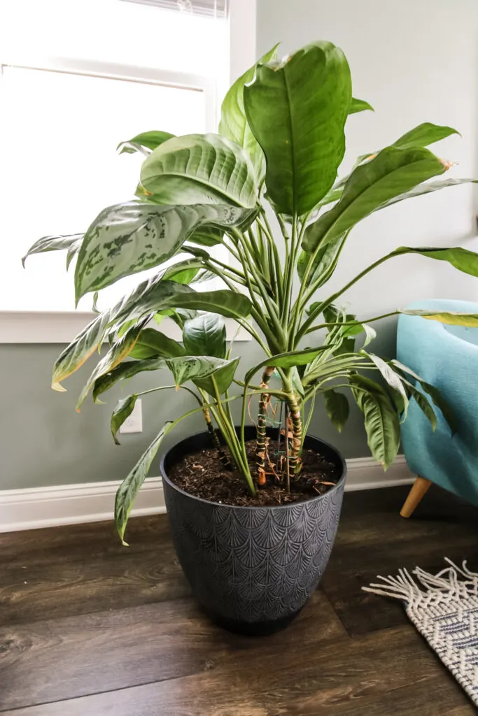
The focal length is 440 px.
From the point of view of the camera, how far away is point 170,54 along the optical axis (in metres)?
1.33

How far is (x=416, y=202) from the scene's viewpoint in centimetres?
146

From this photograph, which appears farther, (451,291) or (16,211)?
(451,291)

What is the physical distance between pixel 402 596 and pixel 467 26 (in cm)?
170

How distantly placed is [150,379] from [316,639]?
31.4 inches

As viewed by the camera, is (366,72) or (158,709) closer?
(158,709)

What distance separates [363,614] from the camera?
0.97 meters

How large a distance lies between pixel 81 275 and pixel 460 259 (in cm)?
57

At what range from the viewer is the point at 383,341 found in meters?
1.51

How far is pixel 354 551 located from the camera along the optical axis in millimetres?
1196

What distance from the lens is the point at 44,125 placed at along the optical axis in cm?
130

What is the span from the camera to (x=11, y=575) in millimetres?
1099

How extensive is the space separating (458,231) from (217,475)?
121 cm

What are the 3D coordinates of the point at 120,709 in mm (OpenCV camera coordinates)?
(-202, 598, 754)

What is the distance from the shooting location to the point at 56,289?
1364mm

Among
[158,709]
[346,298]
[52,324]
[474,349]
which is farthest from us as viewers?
[346,298]

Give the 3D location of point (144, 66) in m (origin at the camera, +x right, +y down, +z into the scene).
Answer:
(-0.28, -0.87, 1.33)

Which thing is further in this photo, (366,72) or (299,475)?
(366,72)

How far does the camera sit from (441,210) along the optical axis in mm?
1491

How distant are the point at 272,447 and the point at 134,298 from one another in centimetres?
52

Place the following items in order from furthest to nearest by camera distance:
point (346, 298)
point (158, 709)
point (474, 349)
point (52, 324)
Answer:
point (346, 298) > point (52, 324) > point (474, 349) > point (158, 709)

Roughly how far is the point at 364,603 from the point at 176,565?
47cm

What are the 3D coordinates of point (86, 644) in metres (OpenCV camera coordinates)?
(-0.31, 0.58, 0.89)
